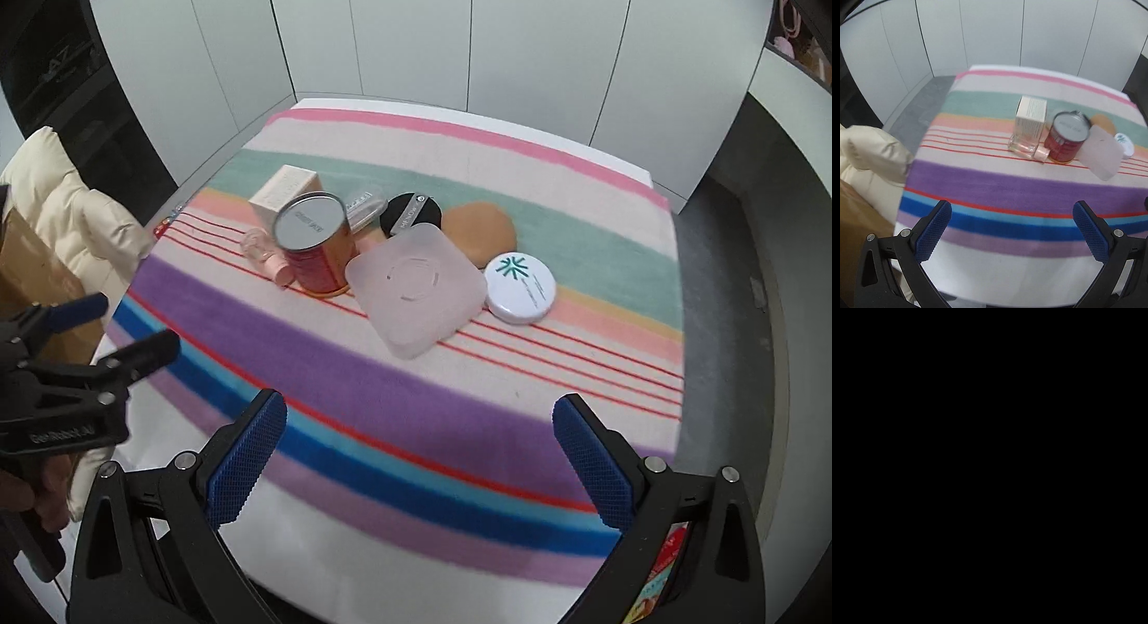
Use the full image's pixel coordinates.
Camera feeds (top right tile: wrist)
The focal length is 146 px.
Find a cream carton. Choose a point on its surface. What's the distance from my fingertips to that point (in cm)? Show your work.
Where the fingertips would meet: at (1011, 198), depth ≈ 13.1 cm
Cream carton: at (1031, 119), depth ≈ 19.8 cm
Forward = object depth − fingertip depth = 19.8 − 13.1 = 6.7 cm
Right of the fingertips ≈ 2.8 cm
Down from the fingertips ≈ -9.3 cm
Straight-line distance = √(forward² + right² + down²) = √(6.7² + 2.8² + (-9.3)²) = 11.8 cm
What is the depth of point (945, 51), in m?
0.923
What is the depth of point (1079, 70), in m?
0.899
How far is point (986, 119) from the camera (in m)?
0.261
